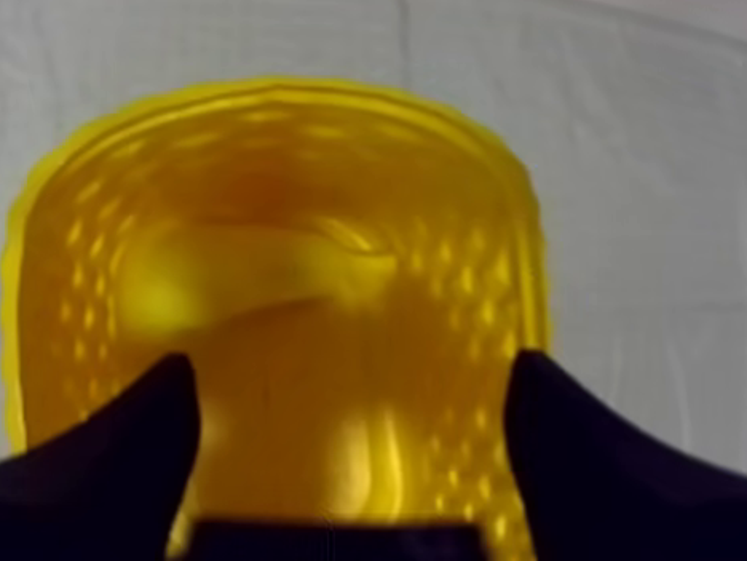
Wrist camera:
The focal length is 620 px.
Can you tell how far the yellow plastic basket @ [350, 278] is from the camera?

29.0 cm

